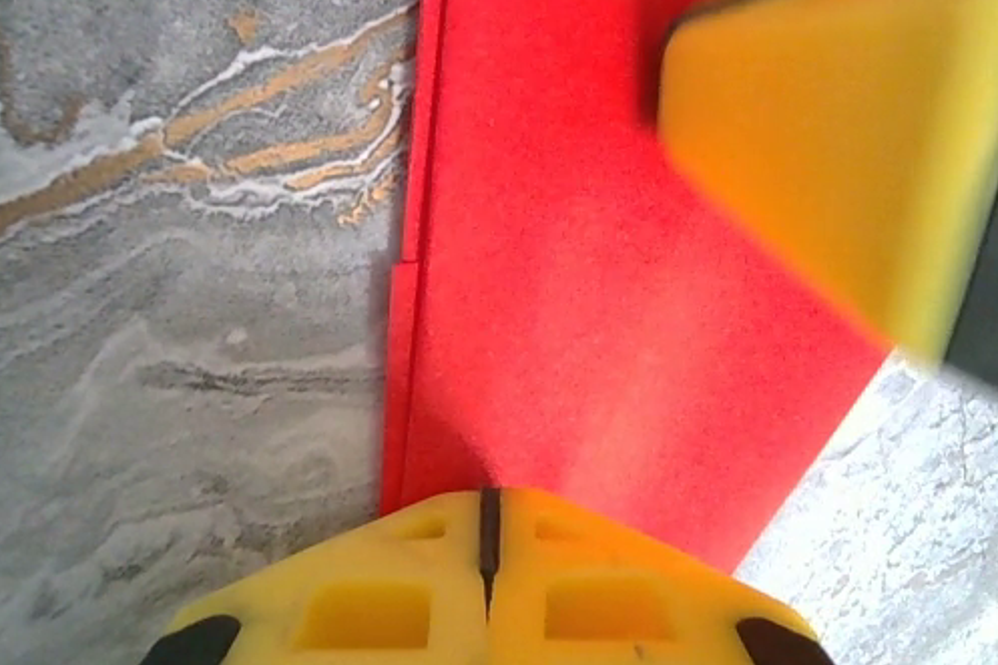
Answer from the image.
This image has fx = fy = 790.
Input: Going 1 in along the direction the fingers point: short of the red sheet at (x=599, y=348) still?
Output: No
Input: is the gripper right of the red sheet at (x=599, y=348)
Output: No
